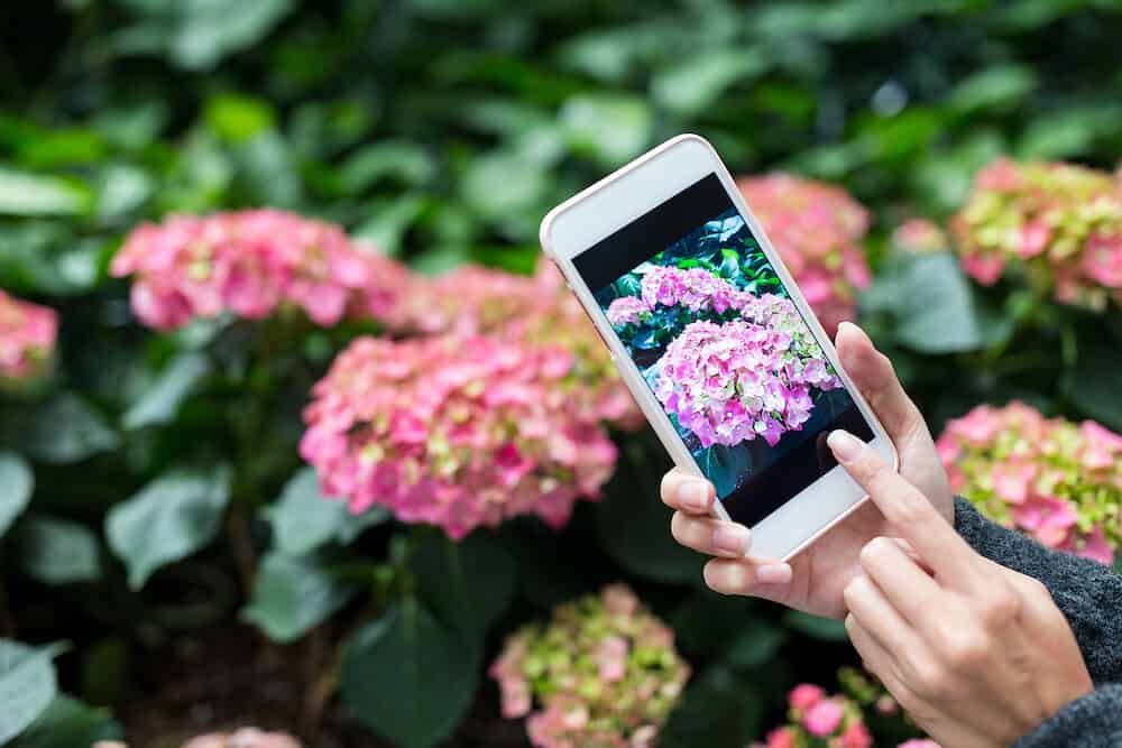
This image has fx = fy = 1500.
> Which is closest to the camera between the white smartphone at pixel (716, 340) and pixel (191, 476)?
the white smartphone at pixel (716, 340)
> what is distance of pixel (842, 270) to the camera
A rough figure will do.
around 755 millimetres
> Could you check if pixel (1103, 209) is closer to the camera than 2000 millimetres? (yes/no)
yes
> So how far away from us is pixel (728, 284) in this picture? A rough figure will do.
around 546 millimetres
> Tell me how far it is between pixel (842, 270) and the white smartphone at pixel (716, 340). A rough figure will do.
around 237 millimetres
